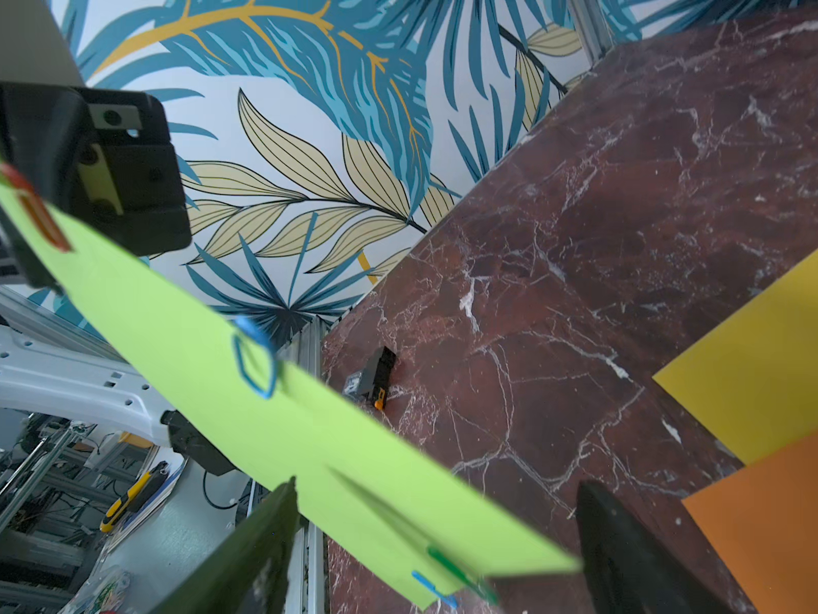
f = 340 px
alignment move for the orange document @ (x=817, y=525) (m)? The in-plane displacement between the gripper axis and the orange document @ (x=817, y=525) amounts to 0.175 meters right and 0.069 meters down.
Find the depth of the orange document @ (x=817, y=525). Measure in m. The distance from the camera to the orange document @ (x=817, y=525) comes out to 0.158 meters.
